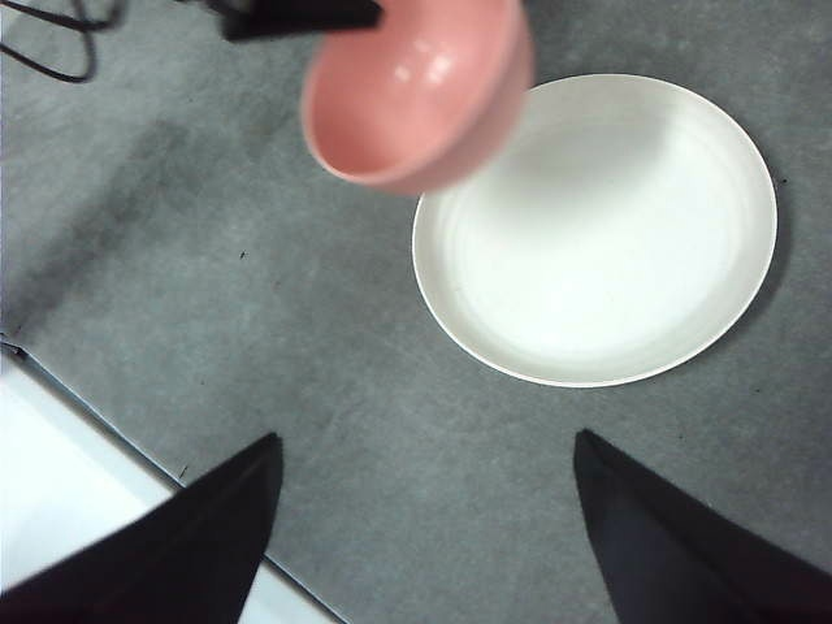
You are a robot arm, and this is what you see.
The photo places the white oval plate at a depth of 350 mm.
